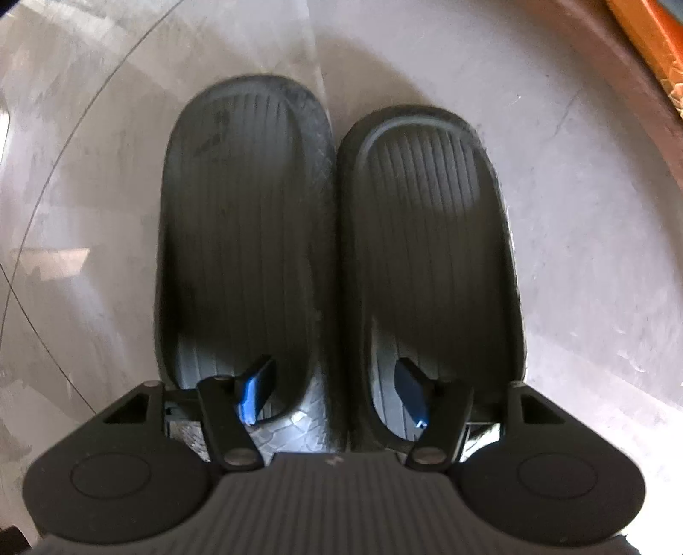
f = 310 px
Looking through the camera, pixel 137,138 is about 182 millimeters away.
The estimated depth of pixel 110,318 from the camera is 210 millimeters.
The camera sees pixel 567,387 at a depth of 189 millimeters.
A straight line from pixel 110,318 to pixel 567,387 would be 363 millimeters long.
